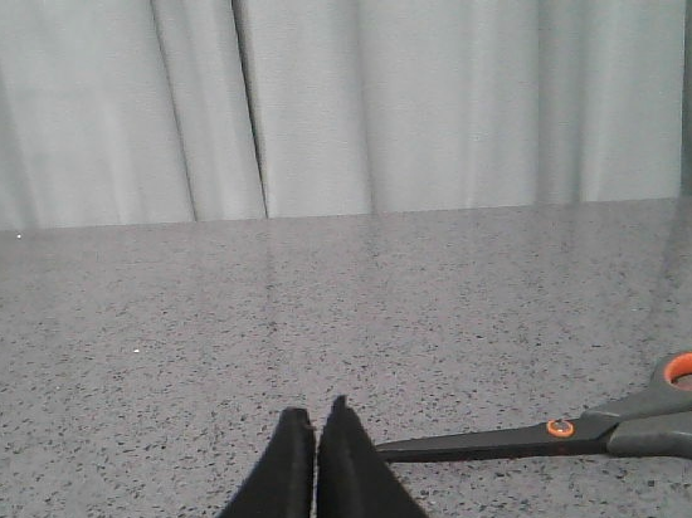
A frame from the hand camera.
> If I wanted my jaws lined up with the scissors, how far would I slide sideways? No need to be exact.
Right: 15 centimetres.
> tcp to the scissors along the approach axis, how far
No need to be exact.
12 centimetres.
